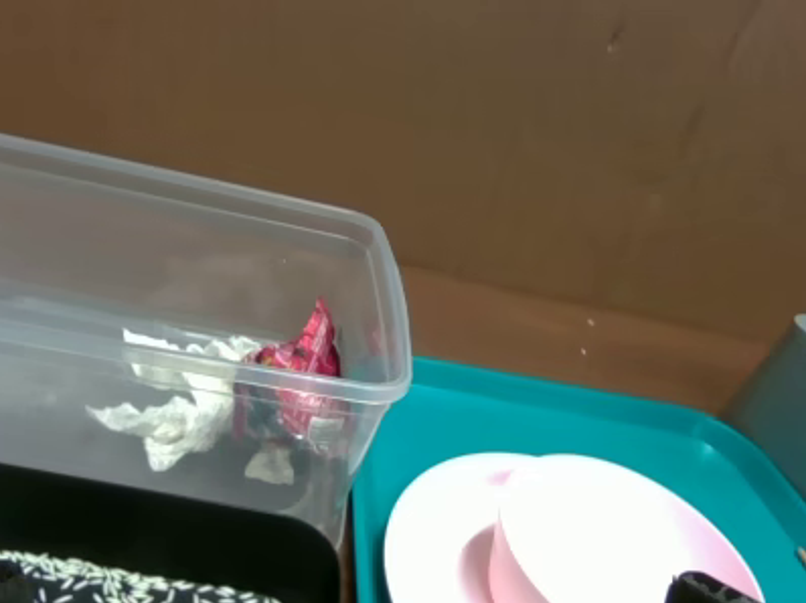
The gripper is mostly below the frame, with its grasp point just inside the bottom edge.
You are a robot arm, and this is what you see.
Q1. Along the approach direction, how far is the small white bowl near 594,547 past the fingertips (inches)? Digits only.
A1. 6

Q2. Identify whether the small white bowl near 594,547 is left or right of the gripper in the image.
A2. right

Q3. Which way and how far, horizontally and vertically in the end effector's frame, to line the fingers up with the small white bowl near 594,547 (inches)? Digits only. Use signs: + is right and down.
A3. [4, 5]

